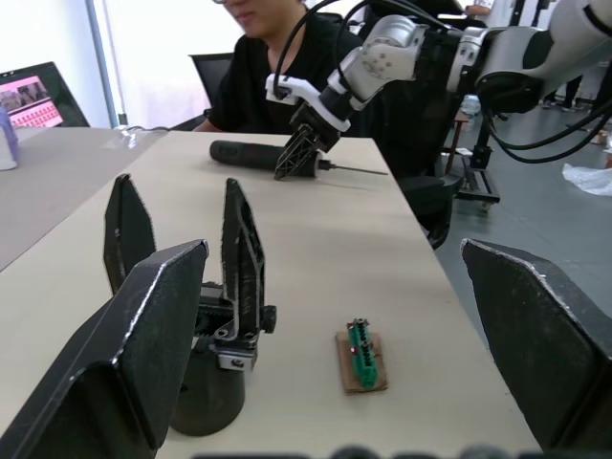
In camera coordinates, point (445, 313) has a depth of 11.6 inches.
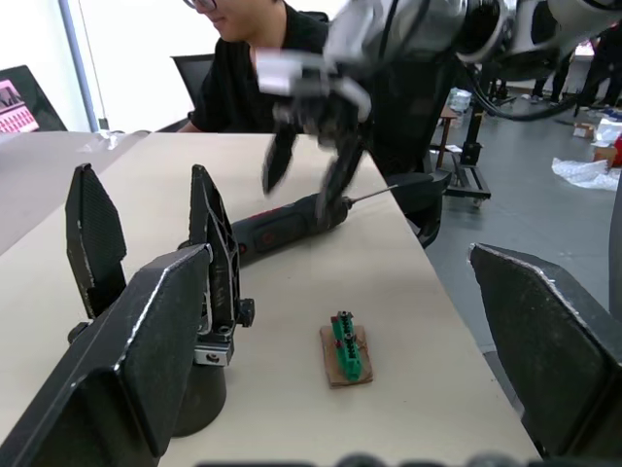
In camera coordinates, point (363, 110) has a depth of 11.8 inches.
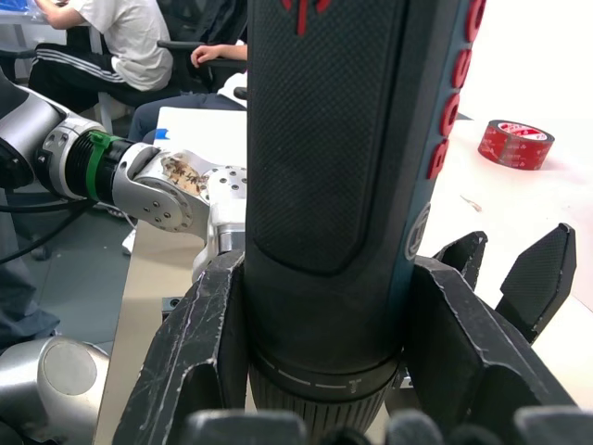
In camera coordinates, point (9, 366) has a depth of 13.4 inches.
